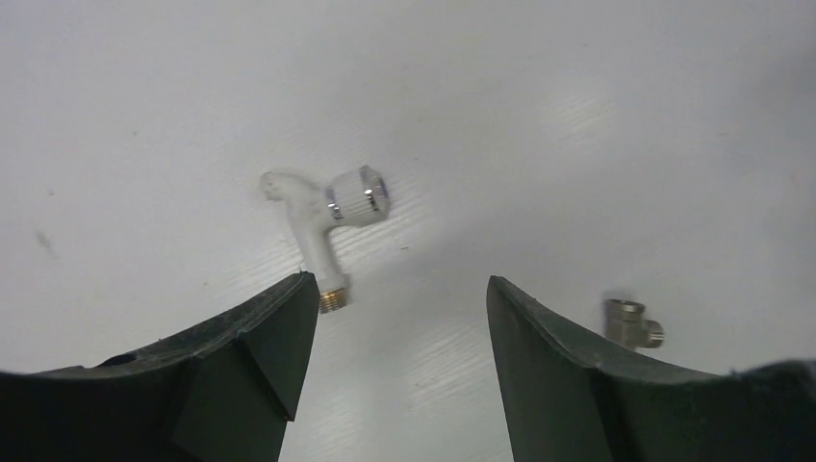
Which side of the ribbed white knob at (358, 201) is the metal fitting at (636, 332) on in the image, left or right?
(a) right
(b) left
-> a
Image question: is the metal fitting at (636, 332) up or down from the ribbed white knob at (358, 201)?
(a) up
(b) down
-> b
Is a 3 inches forward movement of the gripper going to overshoot the metal fitting at (636, 332) with the fingertips?
(a) Yes
(b) No
-> a
